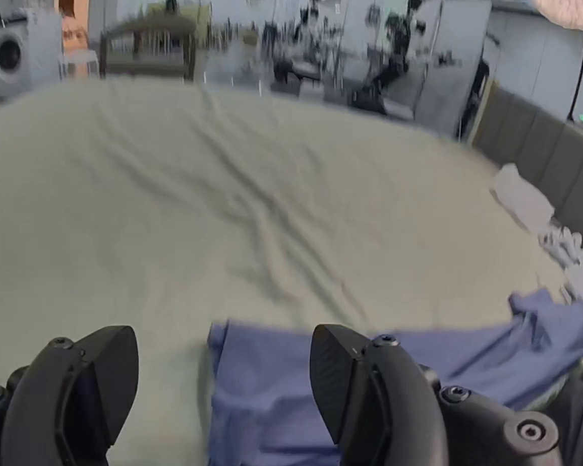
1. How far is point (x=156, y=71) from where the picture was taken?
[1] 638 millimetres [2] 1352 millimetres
2
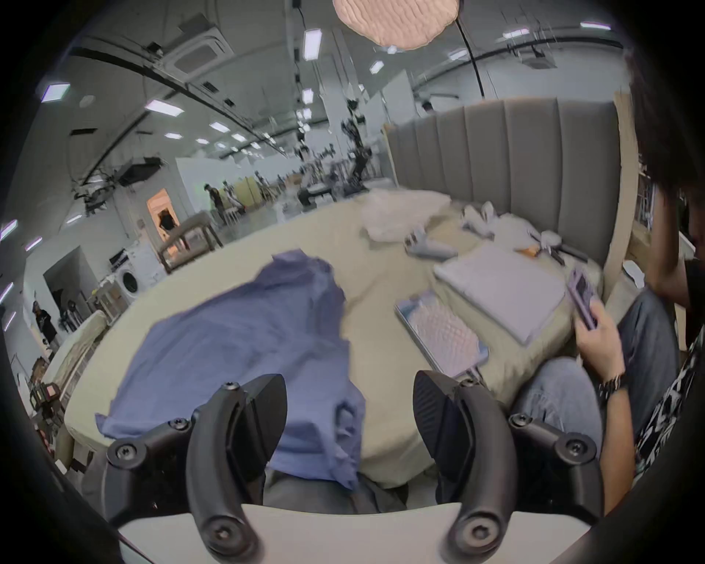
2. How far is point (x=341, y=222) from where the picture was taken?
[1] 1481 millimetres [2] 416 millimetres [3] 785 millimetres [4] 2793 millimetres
3
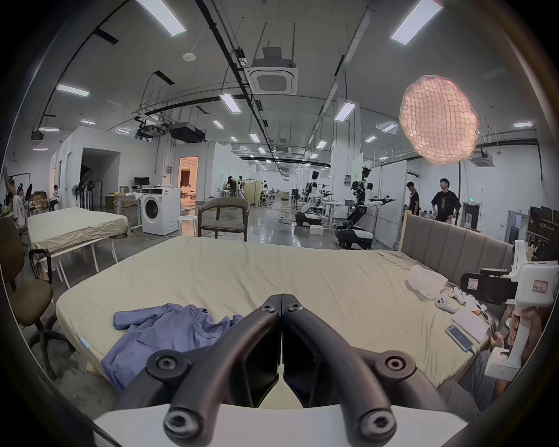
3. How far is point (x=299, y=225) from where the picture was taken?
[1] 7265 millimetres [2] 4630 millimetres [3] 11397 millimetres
2
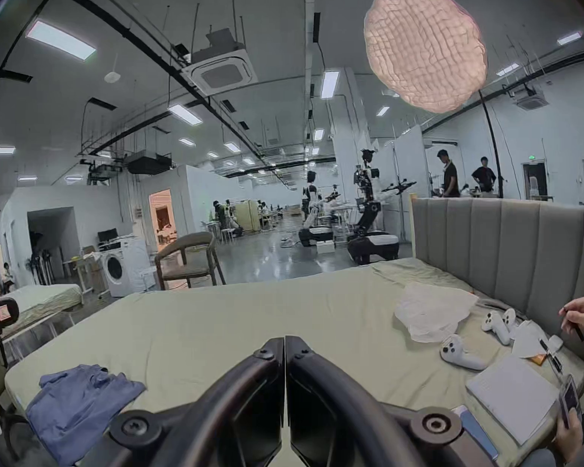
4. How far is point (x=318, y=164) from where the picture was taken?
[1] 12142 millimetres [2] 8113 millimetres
2
